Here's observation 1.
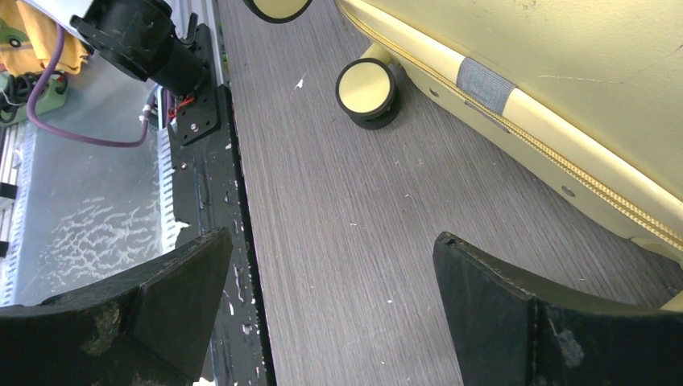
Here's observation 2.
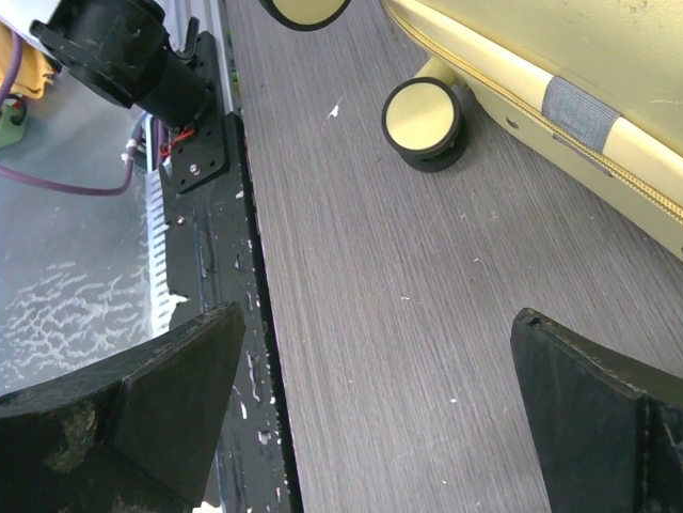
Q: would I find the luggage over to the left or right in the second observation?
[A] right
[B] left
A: [A]
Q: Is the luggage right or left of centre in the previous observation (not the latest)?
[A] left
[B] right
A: [B]
